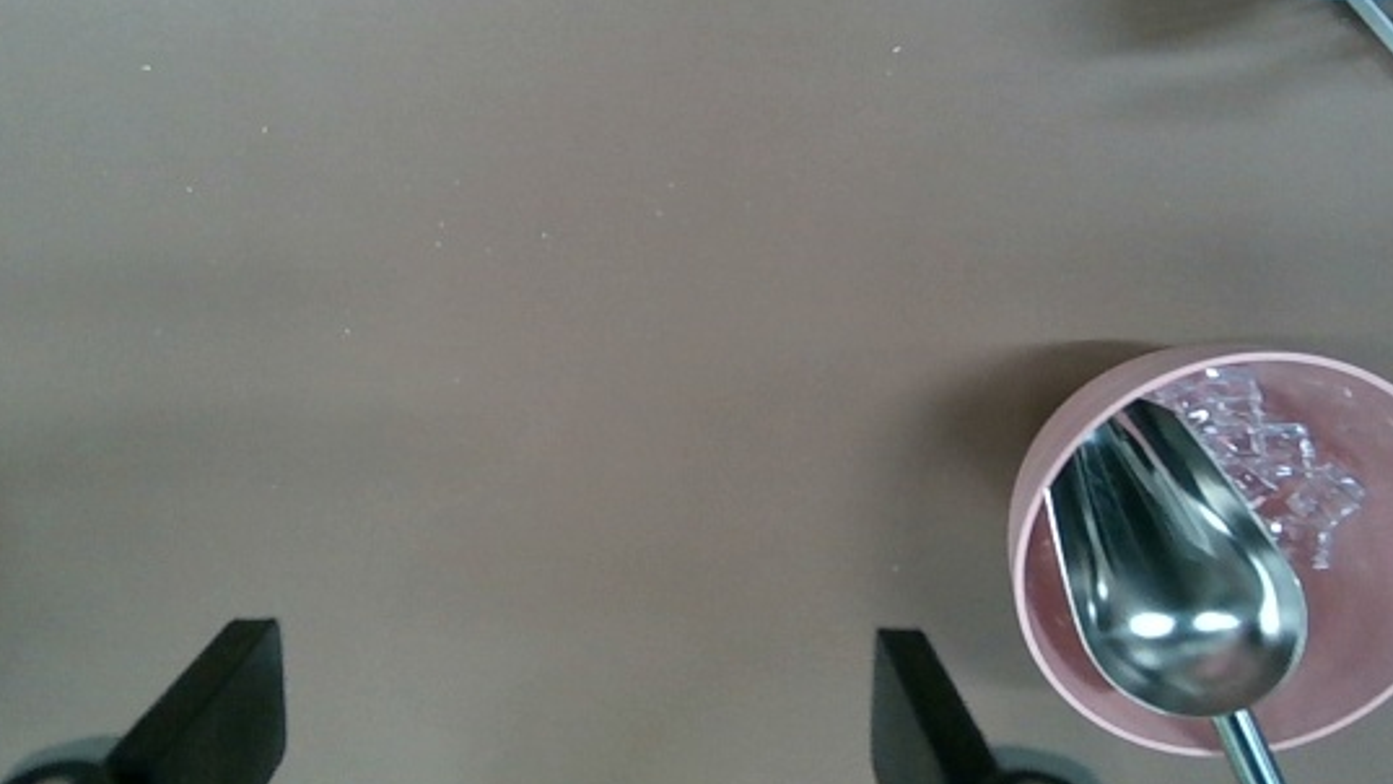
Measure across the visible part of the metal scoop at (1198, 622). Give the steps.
Real span: about 9.4 cm
Edges: (1117, 683), (1283, 559)
Span in pixels = sqrt((1283 - 1117)^2 + (683 - 559)^2) = 207 px
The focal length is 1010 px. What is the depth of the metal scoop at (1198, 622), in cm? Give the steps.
Distance from the camera = focal length * real span / span in pixels = 1010 * 9.4 / 207 = 45.9 cm
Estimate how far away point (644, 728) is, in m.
0.58
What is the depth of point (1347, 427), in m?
0.47
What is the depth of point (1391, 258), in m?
0.49
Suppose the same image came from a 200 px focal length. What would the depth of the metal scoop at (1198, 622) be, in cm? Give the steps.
Distance from the camera = focal length * real span / span in pixels = 200 * 9.4 / 207 = 9.1 cm
